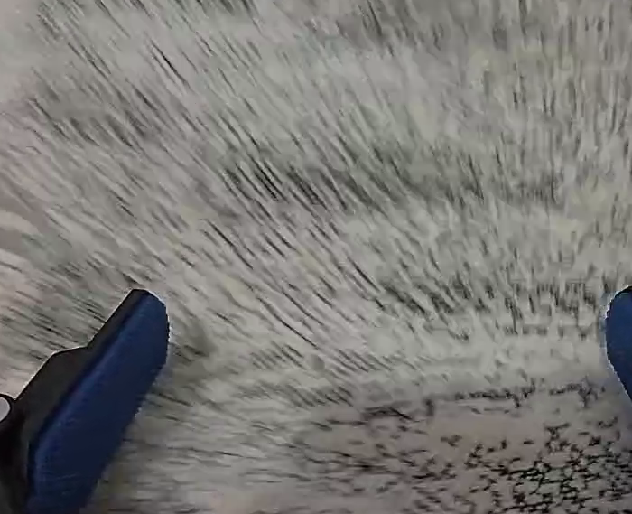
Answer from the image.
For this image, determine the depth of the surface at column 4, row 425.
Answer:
approx. 74 millimetres
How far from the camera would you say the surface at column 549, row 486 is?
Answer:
approx. 95 millimetres
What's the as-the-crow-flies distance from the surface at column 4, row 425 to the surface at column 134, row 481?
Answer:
approx. 42 millimetres
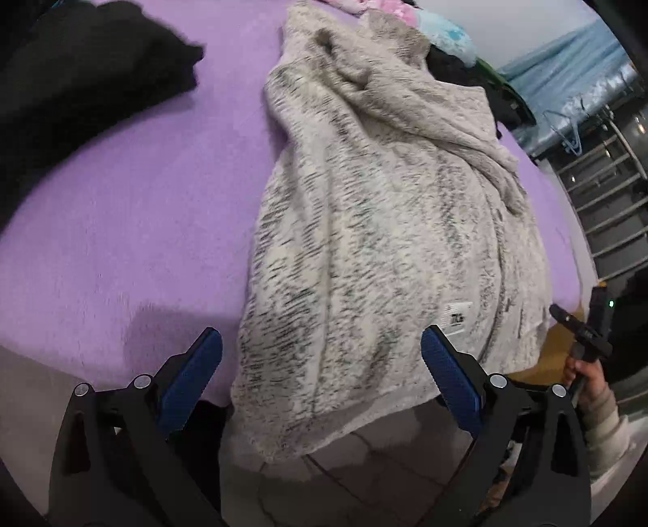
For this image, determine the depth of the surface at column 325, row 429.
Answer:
approx. 133 millimetres
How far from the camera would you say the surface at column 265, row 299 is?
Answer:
approx. 123 millimetres
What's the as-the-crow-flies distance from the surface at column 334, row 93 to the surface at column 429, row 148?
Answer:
approx. 109 millimetres
